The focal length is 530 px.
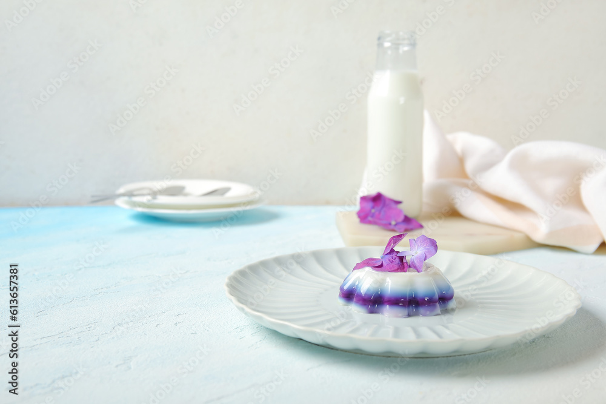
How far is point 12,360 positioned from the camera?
410mm

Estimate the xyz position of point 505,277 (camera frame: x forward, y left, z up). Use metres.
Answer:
(0.58, -0.22, -0.08)

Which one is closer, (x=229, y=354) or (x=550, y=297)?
(x=229, y=354)

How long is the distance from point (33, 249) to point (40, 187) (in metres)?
0.42

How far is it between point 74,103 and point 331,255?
0.78 meters

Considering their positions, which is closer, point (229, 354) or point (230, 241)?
point (229, 354)

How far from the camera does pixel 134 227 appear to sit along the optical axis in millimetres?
970

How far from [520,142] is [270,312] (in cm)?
92

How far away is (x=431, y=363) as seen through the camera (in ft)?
1.34

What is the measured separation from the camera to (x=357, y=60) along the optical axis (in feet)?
3.85

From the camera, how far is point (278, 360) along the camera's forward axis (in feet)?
1.38

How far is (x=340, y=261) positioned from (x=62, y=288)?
32 cm

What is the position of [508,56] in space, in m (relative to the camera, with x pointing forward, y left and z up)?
(1.17, -0.45, 0.32)

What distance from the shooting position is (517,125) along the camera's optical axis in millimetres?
1191

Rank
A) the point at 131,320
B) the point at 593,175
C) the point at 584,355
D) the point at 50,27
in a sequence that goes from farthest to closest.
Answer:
the point at 50,27 → the point at 593,175 → the point at 131,320 → the point at 584,355

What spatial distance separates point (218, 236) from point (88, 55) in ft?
1.77

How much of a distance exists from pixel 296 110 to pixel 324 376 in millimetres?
872

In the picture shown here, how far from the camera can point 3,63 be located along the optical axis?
1.11 metres

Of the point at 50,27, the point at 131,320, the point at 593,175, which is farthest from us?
the point at 50,27

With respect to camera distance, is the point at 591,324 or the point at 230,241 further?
the point at 230,241

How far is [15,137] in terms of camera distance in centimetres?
114

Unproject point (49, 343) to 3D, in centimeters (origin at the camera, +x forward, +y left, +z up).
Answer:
(45, 21, -12)

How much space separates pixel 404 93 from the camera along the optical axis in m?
0.89
